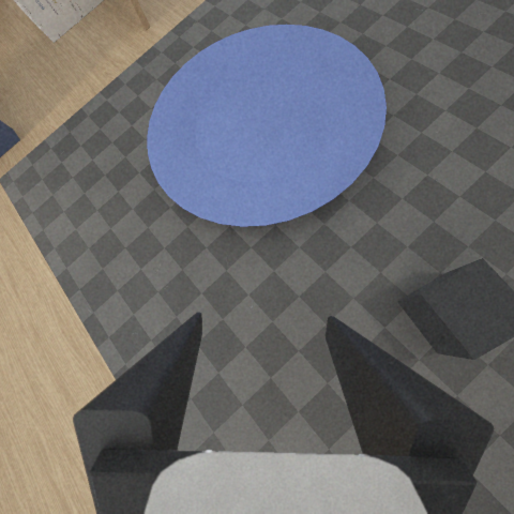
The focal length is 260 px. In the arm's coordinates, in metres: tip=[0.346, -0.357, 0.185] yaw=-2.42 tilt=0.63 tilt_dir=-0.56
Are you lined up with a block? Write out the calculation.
Block: at (468, 312)
Where the gripper would land if it went straight down: (279, 327)
Error right in the image ≈ 0.119 m
Error up in the image ≈ 0.011 m
Image right, in the arm's axes = (cos(yaw), sin(yaw)) = (cos(-2.42), sin(-2.42)) = (-0.751, -0.661)
Image up, in the arm's axes = (-sin(yaw), cos(yaw)) = (0.661, -0.751)
Move = error right × image right + error up × image up = 0.119 × (-0.751, -0.661) + 0.011 × (0.661, -0.751) = (-0.082, -0.087) m
Target = tip + move = (0.346, -0.357) + (-0.082, -0.087) = (0.264, -0.444) m
Distance to move = √((-0.082)² + (-0.087)²) = 0.120 m
Lined up (within 0.02 m)? 0.120 ≥ 0.02, so no
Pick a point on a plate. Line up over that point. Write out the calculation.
Plate: at (267, 125)
Where the gripper would land if it went straight down: (279, 327)
Error right in the image ≈ -0.011 m
Error up in the image ≈ 0.202 m
Image right, in the arm's axes = (cos(yaw), sin(yaw)) = (cos(-2.42), sin(-2.42)) = (-0.751, -0.661)
Image up, in the arm's axes = (-sin(yaw), cos(yaw)) = (0.661, -0.751)
Move = error right × image right + error up × image up = -0.011 × (-0.751, -0.661) + 0.202 × (0.661, -0.751) = (0.142, -0.144) m
Target = tip + move = (0.346, -0.357) + (0.142, -0.144) = (0.488, -0.501) m
Distance to move = √(0.142² + (-0.144)²) = 0.202 m
Lined up already (within 0.02 m)? 0.202 ≥ 0.02, so no
